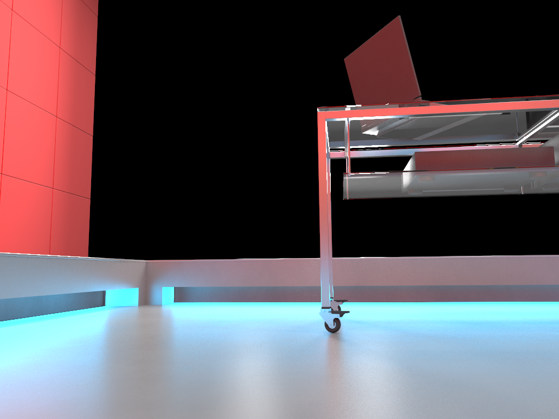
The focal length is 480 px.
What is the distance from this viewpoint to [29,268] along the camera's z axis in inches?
68.8

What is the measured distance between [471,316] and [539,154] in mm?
679

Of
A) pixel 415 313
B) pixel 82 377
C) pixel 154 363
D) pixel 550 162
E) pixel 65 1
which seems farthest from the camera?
pixel 65 1

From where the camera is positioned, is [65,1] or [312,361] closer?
[312,361]

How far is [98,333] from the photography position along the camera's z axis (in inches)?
57.6

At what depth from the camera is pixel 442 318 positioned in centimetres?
182

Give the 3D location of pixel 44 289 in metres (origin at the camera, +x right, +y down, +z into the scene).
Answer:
(-0.89, 0.30, 1.83)

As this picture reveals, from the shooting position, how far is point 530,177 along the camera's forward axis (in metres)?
1.57

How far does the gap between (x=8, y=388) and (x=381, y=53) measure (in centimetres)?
141

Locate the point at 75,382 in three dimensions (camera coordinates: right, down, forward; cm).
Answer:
(-34, 29, 81)

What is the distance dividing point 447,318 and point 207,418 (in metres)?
1.43

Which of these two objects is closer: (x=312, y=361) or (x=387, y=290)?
(x=312, y=361)

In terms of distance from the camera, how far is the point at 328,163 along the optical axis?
6.63 ft

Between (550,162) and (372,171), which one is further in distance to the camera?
(372,171)

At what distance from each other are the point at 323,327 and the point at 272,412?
0.97 meters

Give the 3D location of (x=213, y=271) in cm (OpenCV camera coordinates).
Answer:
(-37, 35, 274)

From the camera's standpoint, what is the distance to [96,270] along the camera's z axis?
2.22m

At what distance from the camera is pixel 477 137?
73.4 inches

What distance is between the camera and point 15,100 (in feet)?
9.53

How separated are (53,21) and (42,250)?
5.15 feet

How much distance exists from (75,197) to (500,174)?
2.97 m

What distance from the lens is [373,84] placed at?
1.70 metres

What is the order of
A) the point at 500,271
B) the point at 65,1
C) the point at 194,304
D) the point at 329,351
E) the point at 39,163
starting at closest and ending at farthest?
the point at 329,351, the point at 500,271, the point at 194,304, the point at 39,163, the point at 65,1
